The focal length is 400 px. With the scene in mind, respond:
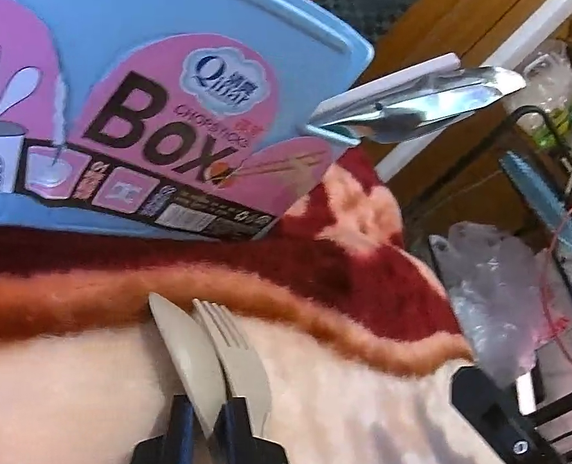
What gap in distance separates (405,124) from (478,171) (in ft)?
2.166

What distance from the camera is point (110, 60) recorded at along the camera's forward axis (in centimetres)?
9.2

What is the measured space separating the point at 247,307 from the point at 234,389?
5.1cm

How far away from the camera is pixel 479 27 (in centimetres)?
115.5

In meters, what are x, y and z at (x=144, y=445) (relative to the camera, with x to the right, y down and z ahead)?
(-0.034, 0.052, 0.083)

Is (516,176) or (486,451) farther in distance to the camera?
(516,176)

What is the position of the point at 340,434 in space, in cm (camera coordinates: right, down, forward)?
(2.7, 8.5, 15.5)

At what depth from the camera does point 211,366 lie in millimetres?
120

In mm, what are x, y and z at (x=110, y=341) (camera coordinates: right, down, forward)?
(-56, 35, 116)

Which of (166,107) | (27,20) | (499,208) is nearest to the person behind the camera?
(27,20)

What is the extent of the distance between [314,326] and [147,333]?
85mm

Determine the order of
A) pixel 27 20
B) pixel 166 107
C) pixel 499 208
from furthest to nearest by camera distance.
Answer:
pixel 499 208 > pixel 166 107 > pixel 27 20

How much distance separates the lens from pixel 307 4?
0.165 metres

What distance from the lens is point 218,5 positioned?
92 millimetres

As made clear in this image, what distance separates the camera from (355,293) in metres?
0.224

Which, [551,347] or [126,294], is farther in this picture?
[551,347]

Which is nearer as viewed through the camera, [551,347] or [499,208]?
[551,347]

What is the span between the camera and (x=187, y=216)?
160 millimetres

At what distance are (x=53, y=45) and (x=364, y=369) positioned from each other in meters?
0.188

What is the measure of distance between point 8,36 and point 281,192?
12.7 centimetres

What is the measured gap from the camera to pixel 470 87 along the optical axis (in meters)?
0.161

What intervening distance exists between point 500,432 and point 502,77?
0.501ft

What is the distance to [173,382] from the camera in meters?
0.121
